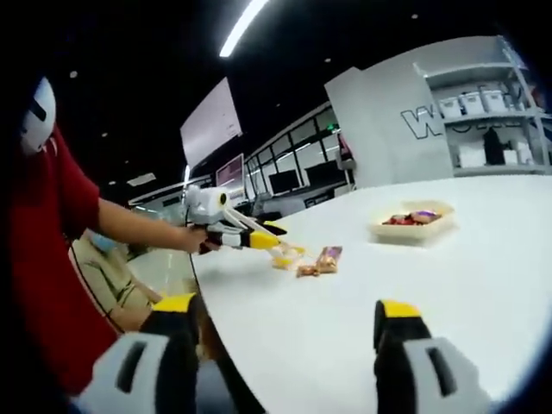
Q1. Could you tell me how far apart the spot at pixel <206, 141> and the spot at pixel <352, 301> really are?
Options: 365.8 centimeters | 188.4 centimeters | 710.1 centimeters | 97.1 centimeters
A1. 97.1 centimeters

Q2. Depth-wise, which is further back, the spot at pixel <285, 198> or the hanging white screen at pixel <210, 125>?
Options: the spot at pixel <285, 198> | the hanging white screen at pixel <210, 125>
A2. the spot at pixel <285, 198>

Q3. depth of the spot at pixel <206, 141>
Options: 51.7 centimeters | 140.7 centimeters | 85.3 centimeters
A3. 85.3 centimeters

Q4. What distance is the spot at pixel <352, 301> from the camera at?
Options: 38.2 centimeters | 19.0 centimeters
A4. 19.0 centimeters

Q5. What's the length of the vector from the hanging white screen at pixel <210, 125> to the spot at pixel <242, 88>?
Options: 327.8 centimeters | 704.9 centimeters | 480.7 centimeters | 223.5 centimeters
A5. 223.5 centimeters

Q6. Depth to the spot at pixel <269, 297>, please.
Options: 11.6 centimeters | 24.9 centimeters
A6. 24.9 centimeters

